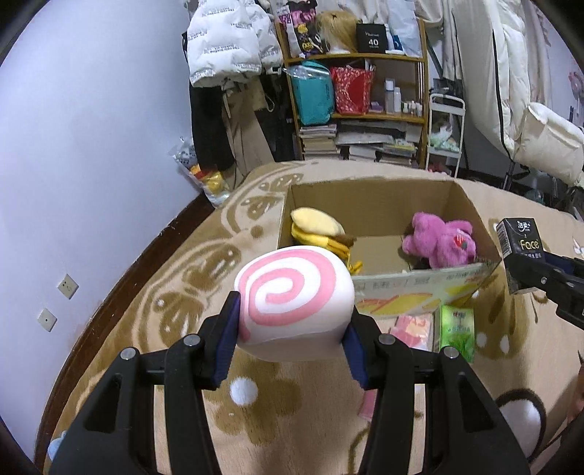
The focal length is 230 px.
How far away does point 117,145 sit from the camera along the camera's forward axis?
762mm

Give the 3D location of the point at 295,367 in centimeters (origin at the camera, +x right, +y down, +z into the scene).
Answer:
(0.8, 15.0, 23.2)

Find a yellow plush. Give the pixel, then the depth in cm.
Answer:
[318,230], 25.0 cm

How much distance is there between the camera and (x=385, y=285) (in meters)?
0.190

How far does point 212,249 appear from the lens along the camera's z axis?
40.4 cm

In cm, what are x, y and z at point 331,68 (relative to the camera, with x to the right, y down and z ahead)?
(20.9, -82.2, 85.2)

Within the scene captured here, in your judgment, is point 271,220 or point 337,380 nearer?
point 337,380

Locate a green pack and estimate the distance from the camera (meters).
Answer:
[456,327], 0.195 meters

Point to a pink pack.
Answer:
(412,329)

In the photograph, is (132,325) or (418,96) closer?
(132,325)

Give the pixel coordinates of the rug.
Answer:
(204, 263)

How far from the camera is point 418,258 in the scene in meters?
0.299

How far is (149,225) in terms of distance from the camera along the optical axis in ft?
3.424

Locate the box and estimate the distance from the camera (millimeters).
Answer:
[365, 208], 306 millimeters

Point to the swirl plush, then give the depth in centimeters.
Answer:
(294,301), 9.7 centimeters

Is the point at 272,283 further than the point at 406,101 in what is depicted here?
No

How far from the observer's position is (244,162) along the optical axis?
1.184 metres

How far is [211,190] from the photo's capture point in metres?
1.196

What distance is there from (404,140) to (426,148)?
0.148 meters

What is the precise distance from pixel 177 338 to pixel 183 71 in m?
1.363

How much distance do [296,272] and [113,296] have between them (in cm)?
117.8

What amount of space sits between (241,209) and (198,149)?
0.721 m

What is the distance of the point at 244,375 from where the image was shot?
22.7cm
